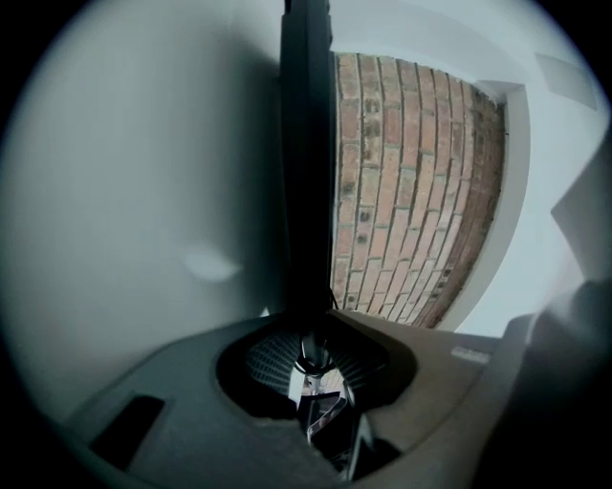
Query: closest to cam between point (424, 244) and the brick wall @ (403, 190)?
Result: The brick wall @ (403, 190)
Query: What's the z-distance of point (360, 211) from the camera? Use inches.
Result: 18 inches
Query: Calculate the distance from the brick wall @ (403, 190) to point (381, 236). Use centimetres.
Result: 17 centimetres
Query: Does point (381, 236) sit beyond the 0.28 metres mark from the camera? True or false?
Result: True
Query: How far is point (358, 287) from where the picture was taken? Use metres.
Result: 0.60 metres
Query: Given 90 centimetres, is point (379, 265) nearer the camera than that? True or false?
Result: True
